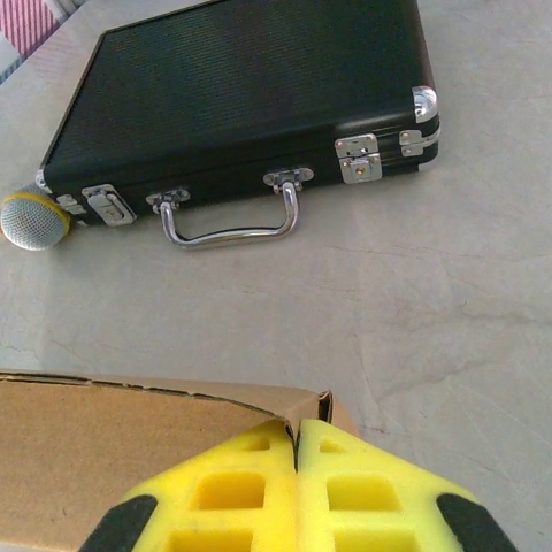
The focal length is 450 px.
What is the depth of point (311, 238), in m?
0.32
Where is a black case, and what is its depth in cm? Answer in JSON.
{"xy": [200, 100], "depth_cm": 33.0}
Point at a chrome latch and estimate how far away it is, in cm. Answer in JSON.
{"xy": [359, 155], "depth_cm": 29.8}
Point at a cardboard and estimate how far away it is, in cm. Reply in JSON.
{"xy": [32, 453], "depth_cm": 11.2}
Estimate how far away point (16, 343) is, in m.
0.35
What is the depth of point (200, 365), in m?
0.29
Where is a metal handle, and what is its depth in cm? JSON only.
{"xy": [234, 236], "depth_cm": 32.7}
